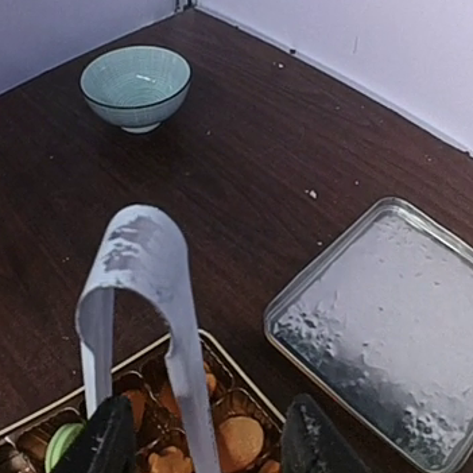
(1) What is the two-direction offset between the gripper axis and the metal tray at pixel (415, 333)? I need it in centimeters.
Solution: 16.2 centimeters to the right, then 14.9 centimeters down
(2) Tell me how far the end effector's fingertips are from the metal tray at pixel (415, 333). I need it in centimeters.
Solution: 27.8 centimeters
